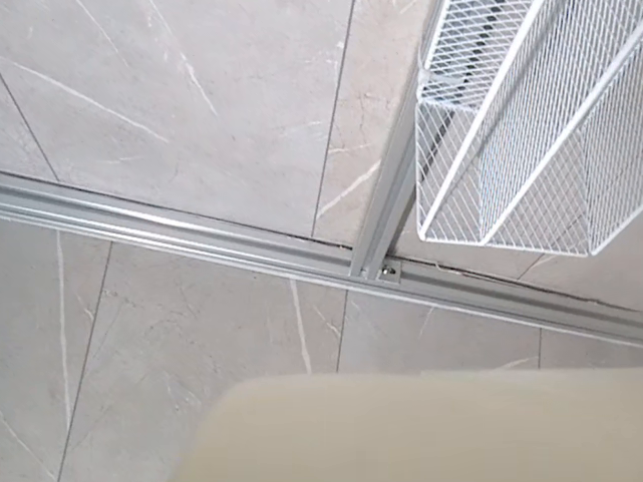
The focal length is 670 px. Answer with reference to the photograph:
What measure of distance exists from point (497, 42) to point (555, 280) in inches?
16.60

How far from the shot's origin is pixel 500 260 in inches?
30.83

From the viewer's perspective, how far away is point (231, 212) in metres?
0.805

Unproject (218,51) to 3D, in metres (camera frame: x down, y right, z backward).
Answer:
(-0.124, -0.065, -0.569)

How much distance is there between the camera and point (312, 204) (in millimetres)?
749

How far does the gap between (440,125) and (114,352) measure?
1.496 ft

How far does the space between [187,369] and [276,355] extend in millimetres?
92

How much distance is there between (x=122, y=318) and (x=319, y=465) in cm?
76.0

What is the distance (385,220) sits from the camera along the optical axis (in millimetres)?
680

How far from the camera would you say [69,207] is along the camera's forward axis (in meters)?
0.822

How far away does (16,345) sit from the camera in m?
0.785

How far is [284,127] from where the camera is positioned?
0.637 meters

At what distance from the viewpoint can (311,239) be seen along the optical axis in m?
0.818

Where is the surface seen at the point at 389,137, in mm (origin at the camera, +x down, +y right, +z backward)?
(-80, 63, -611)

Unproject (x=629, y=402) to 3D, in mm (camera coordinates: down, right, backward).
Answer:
(17, 35, -70)

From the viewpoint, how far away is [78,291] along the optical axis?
809mm
